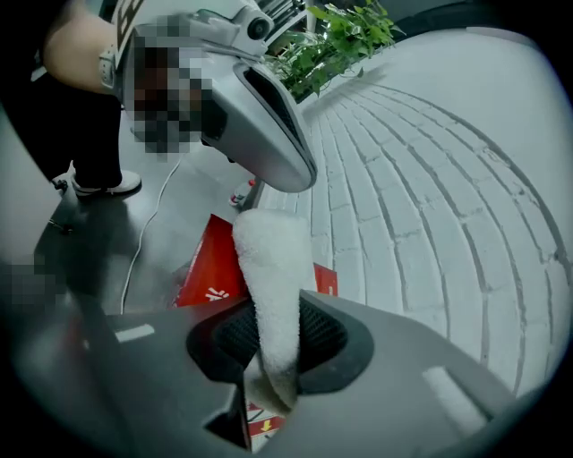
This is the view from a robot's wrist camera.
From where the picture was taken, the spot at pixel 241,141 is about 2.3 inches away.
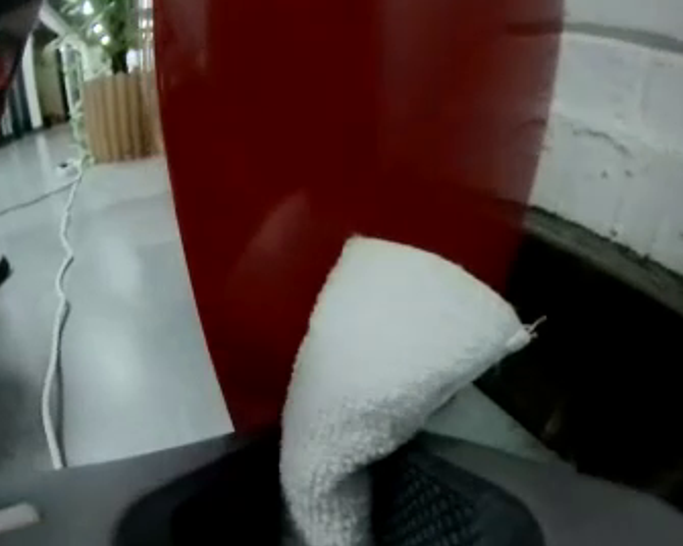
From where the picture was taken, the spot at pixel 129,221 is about 23.0 inches away.
